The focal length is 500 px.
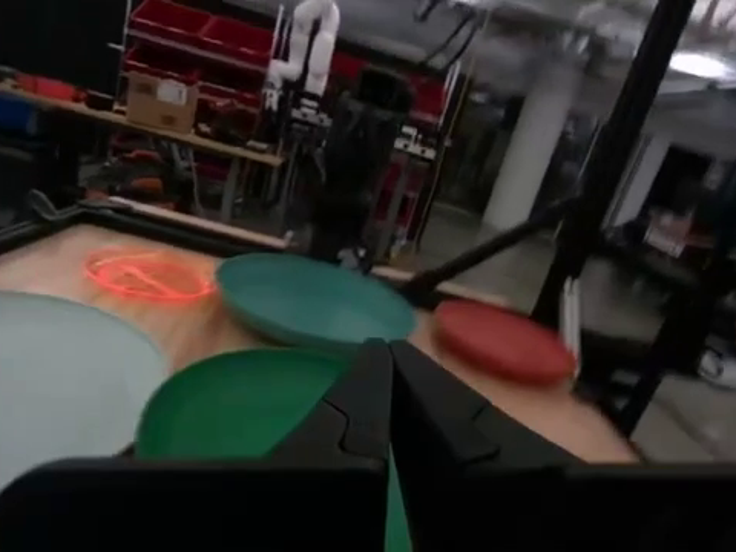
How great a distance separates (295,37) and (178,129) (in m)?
0.782

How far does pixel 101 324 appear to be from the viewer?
45.1 centimetres

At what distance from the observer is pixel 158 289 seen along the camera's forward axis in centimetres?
58.5

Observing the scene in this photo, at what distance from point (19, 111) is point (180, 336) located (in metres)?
2.912

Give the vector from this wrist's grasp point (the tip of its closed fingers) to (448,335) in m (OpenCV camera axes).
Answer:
(0.100, 0.058, 0.552)

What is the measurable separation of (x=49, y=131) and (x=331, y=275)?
276.8 cm

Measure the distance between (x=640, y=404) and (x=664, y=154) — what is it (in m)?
5.022

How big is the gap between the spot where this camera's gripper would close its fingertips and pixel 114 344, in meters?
0.397

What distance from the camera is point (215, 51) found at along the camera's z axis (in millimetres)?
3544

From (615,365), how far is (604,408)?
0.728 ft

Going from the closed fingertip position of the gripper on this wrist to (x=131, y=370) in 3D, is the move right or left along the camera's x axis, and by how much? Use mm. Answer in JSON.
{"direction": "left", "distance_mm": 202}

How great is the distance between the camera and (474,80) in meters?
5.026

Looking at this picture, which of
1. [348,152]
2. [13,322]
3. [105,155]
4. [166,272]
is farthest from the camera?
[105,155]

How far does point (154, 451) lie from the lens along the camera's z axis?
0.328 metres

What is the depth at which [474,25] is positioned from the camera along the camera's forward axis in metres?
4.905

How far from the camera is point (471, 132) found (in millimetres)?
5152

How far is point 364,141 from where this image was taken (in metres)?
0.540

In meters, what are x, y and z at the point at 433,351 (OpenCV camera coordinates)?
(0.083, 0.099, 0.646)

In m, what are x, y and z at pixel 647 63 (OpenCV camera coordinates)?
(0.394, -0.300, 0.715)

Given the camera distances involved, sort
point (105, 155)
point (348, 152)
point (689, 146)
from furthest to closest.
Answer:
point (689, 146), point (105, 155), point (348, 152)

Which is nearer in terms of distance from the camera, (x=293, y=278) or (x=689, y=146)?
(x=293, y=278)

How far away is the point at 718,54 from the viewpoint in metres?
4.532

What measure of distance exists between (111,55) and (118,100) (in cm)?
102.4

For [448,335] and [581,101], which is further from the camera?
[581,101]

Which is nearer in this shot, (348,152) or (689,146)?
(348,152)

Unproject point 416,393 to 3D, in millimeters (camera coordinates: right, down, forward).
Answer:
(8, 19, 79)

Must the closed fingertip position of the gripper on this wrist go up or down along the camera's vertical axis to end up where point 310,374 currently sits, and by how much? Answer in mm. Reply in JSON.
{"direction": "down", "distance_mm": 76}
